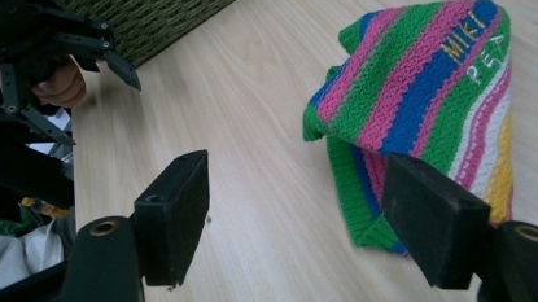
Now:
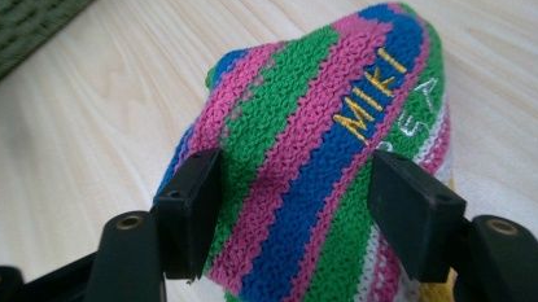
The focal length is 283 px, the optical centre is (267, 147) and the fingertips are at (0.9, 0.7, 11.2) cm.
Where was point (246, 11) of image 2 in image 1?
[357, 6]
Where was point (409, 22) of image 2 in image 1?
[487, 1]
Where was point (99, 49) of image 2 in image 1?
[240, 29]
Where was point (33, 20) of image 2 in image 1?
[199, 8]
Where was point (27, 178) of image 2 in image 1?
[185, 108]
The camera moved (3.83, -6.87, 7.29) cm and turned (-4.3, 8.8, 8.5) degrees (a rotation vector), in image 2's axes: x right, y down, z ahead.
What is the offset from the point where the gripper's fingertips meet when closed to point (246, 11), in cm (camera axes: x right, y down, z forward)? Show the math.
Same point in image 1: (357, 6)
Lens distortion: small
Without the rotation = (357, 6) rotated by (4.3, -8.8, -8.5) degrees = (291, -25)
Parallax in x = 291 - 246 = 45 px
Pixels from centre = 291 - 267 = 24 px
Depth = (focal length * move right - pixels from centre * move ahead) / parallax = (283 * 3.83 - 24 * 7.29) / 45 = (1083.89 - 174.96) / 45 = 908.93 / 45 = 20.2 cm
Right of the camera = (x - centre x) * depth / focal length = (246 - 267) * 20.2 / 283 = -1.5 cm
Down from the camera = (y - centre y) * depth / focal length = (11 - 147) * 20.2 / 283 = -9.7 cm
From the fingertips = (right, down, depth) - fingertips = (-1.5, -9.7, 20.2) - (0.9, 0.7, 11.2) = (-2.4, -10.4, 9.0) cm
If I closed now, would that point be between the fingertips? no
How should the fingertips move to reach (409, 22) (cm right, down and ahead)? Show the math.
Same point in image 1: (487, 1)
Lens distortion: small
Without the rotation = (487, 1) rotated by (4.3, -8.8, -8.5) degrees = (409, -38)
Parallax in y = -38 - 22 = -60 px
Pixels from centre = -38 - 147 = -185 px
Depth = (focal length * move down - pixels from centre * move ahead) / parallax = (283 * (-6.87) - (-185) * 7.29) / (-60) = (-1944.21 - (-1348.65)) / (-60) = -595.56 / (-60) = 9.9 cm
Right of the camera = (x - centre x) * depth / focal length = (409 - 267) * 9.9 / 283 = 5.0 cm
Down from the camera = (y - centre y) * depth / focal length = (22 - 147) * 9.9 / 283 = -4.4 cm
From the fingertips = (right, down, depth) - fingertips = (5.0, -4.4, 9.9) - (0.9, 0.7, 11.2) = (4.1, -5.1, -1.3) cm
If I closed now, would that point be between the fingertips? no
